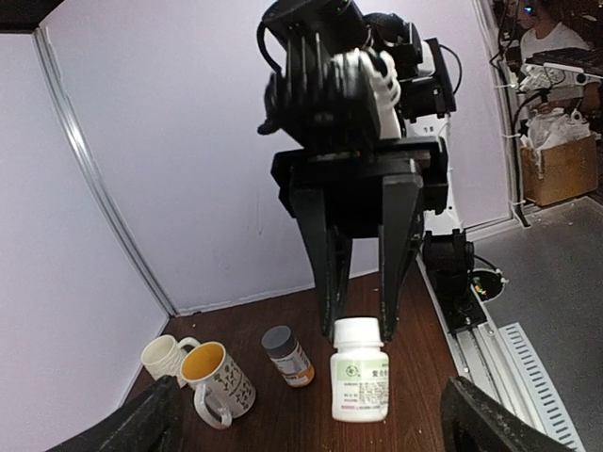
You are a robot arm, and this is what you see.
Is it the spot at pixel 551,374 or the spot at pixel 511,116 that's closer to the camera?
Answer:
spot at pixel 551,374
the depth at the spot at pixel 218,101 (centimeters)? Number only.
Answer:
63.7
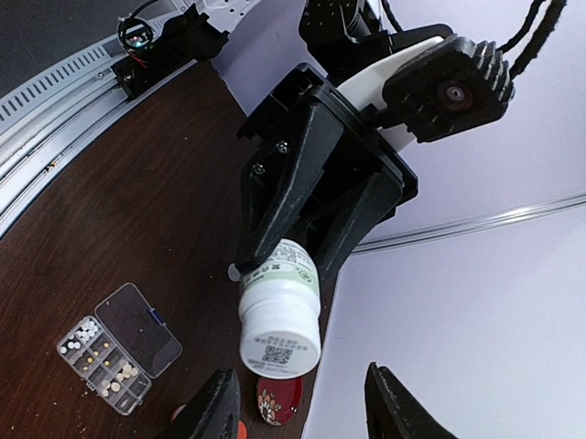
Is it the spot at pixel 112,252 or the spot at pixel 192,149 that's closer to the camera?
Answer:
spot at pixel 112,252
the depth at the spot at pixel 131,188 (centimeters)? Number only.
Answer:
40.3
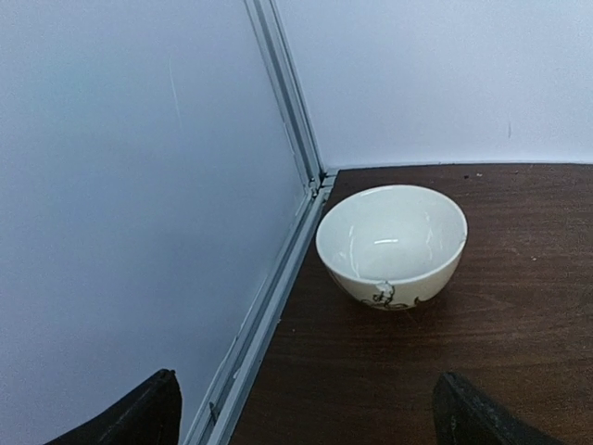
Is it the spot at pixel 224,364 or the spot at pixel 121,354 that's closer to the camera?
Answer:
spot at pixel 121,354
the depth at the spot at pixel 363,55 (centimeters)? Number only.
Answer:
37.0
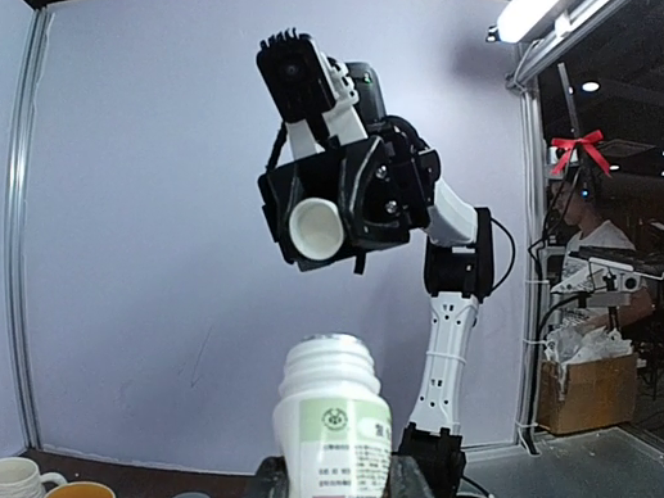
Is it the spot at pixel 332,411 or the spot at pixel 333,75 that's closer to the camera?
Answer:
spot at pixel 332,411
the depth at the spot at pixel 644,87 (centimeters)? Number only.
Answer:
314.9
